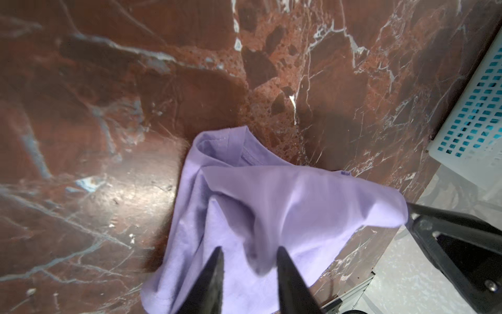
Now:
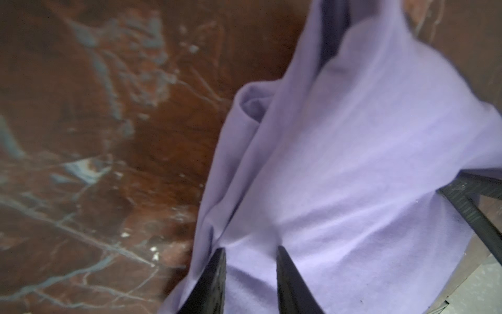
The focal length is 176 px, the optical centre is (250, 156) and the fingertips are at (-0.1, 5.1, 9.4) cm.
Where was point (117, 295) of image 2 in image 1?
[102, 272]
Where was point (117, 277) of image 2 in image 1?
[103, 257]
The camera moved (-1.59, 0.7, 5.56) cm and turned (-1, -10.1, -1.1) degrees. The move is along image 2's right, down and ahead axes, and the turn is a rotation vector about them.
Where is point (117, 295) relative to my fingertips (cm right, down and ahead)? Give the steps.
In image 1: (102, 272)
Lens distortion: small
Corrected for the turn = (102, 272) rotated by (1, 10.1, 1.1) degrees = (148, 252)
Parallax in y = 252 - 295 = -43 px
Pixels from centre = 252 - 156 = 96 px
Depth = (focal length × move down - pixels from centre × move ahead) / parallax = (176 × 0.7 - 96 × 5.56) / (-43) = (123.2 - 533.76) / (-43) = -410.56 / (-43) = 9.5 cm
Right of the camera ≈ -7.2 cm
Down from the camera ≈ 7.1 cm
Offset = (right, down, depth) - fingertips = (-7.2, 7.1, 9.5) - (-0.1, 5.1, 9.4) = (-7.1, 2.0, 0.1) cm
Between the fingers? no
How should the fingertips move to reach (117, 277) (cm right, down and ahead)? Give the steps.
In image 1: (103, 257)
Lens distortion: small
Corrected for the turn = (103, 257) rotated by (1, 10.1, 1.1) degrees = (149, 239)
Parallax in y = 239 - 277 = -38 px
Pixels from centre = 239 - 156 = 83 px
Depth = (focal length × move down - pixels from centre × move ahead) / parallax = (176 × 0.7 - 83 × 5.56) / (-38) = (123.2 - 461.48) / (-38) = -338.28 / (-38) = 8.9 cm
Right of the camera ≈ -6.7 cm
Down from the camera ≈ 5.7 cm
Offset = (right, down, depth) - fingertips = (-6.7, 5.7, 8.9) - (-0.1, 5.1, 9.4) = (-6.6, 0.6, -0.5) cm
Between the fingers? no
